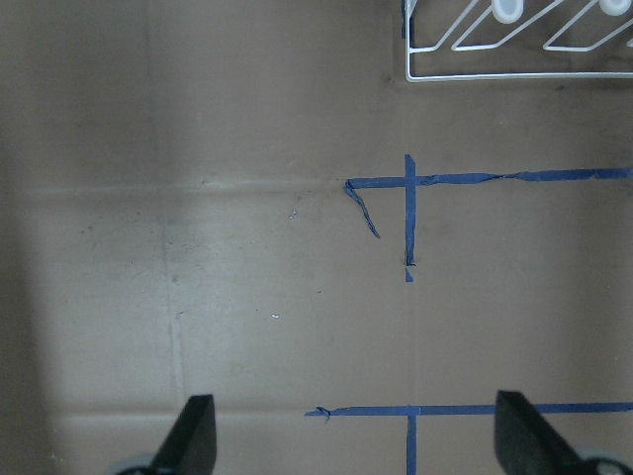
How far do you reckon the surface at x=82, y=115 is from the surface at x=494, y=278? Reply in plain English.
The actual distance between the surface at x=82, y=115 and the surface at x=494, y=278 is close to 445mm.
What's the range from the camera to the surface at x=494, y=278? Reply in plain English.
The surface at x=494, y=278 sits 463mm from the camera.
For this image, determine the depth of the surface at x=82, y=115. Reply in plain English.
The surface at x=82, y=115 is at a depth of 457mm.
